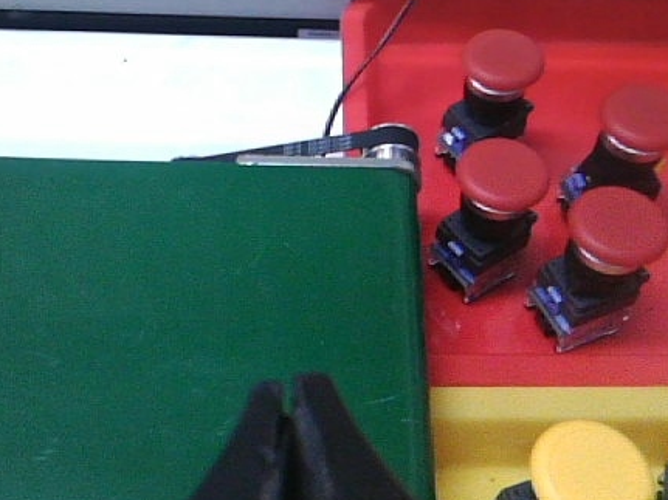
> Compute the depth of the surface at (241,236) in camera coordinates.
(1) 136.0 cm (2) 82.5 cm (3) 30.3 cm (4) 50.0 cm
3
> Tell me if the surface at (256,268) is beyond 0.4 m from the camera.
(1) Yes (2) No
2
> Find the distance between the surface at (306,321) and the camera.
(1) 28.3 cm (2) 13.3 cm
1
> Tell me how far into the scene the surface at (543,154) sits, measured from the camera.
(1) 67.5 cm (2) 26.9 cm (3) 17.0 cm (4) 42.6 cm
4
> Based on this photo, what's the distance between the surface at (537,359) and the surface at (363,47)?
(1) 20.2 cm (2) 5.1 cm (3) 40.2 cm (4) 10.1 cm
1
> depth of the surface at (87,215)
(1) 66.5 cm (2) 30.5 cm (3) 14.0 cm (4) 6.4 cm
2
